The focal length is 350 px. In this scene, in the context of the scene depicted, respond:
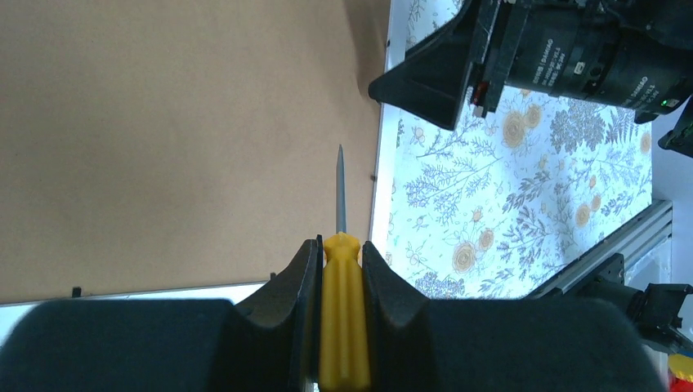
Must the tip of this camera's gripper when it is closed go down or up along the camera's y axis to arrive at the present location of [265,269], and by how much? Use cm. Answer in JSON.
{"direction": "down", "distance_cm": 3.6}

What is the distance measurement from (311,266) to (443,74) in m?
0.20

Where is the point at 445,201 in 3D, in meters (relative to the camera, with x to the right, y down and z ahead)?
(0.110, 0.002, 0.395)

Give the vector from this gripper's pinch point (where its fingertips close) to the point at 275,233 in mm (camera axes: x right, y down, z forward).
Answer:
(-55, 8, 130)

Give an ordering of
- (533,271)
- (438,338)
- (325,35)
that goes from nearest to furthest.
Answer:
(438,338), (325,35), (533,271)

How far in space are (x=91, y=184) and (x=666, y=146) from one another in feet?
1.20

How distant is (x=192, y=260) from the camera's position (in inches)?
9.85

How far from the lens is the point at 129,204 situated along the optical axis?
0.23m

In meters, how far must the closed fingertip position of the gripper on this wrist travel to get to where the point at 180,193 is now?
0.15

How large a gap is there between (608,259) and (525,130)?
0.32 metres

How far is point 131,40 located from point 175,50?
0.083 feet

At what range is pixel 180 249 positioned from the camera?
0.24 m

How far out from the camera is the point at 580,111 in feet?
1.66

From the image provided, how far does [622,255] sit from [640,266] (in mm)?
102

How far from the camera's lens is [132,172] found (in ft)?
0.74

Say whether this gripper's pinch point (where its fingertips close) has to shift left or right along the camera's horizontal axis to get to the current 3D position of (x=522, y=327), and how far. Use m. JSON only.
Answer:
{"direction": "right", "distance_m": 0.018}

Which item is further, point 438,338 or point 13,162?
point 13,162

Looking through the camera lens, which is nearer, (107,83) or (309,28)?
(107,83)

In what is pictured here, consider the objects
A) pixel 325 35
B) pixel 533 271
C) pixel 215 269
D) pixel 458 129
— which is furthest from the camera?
pixel 533 271

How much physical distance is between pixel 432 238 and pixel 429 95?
0.591 feet

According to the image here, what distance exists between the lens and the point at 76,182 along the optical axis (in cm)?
21.2

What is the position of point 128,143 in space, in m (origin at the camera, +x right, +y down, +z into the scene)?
(-0.140, -0.036, 0.223)

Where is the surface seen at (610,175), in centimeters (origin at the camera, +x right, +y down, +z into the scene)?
(42.9, -3.9, 57.0)

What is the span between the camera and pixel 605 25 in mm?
210

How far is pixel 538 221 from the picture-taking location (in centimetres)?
48.8

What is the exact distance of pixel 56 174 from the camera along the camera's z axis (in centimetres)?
20.7

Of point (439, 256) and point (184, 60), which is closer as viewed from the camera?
point (184, 60)
